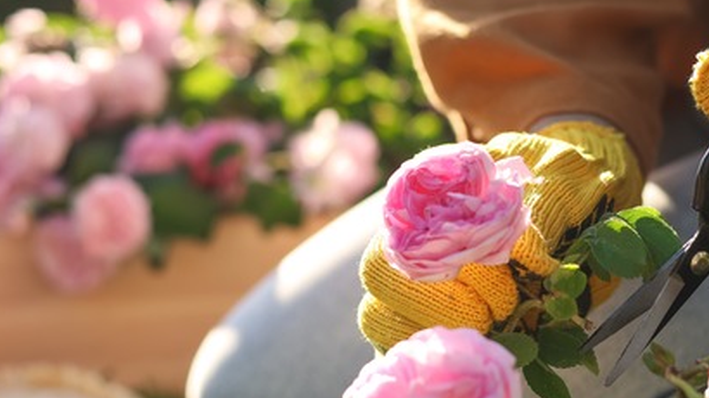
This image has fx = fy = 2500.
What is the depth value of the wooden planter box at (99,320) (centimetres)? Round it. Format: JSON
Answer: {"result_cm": 182}
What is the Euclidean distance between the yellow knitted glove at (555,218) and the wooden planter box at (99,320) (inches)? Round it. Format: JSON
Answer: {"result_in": 33}
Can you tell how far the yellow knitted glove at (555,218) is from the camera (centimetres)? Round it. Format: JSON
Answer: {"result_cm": 106}
